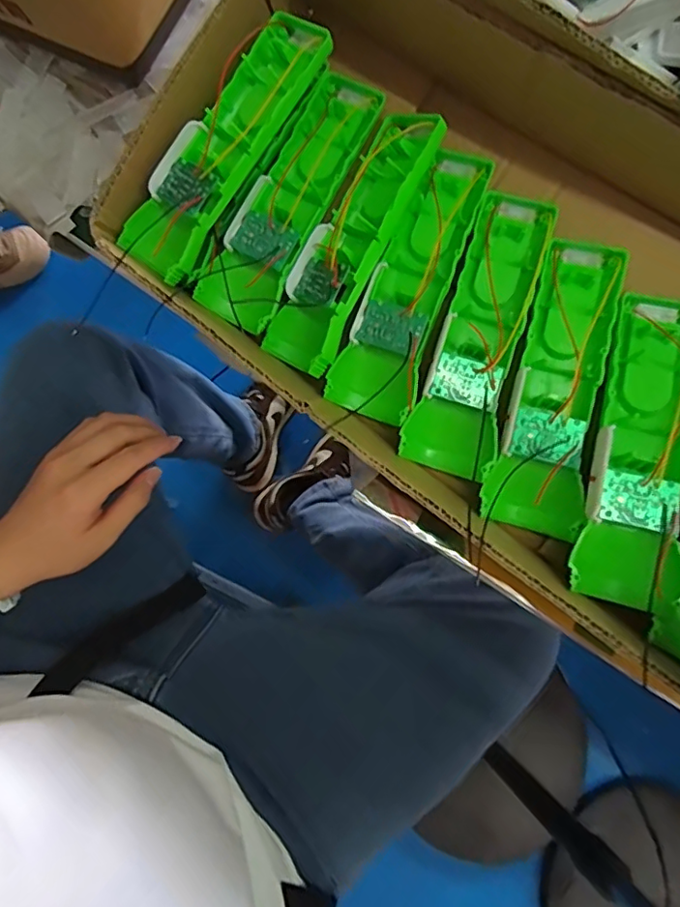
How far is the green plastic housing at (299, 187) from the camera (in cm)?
34.0
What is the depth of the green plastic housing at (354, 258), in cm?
32.7
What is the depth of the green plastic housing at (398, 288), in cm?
32.4
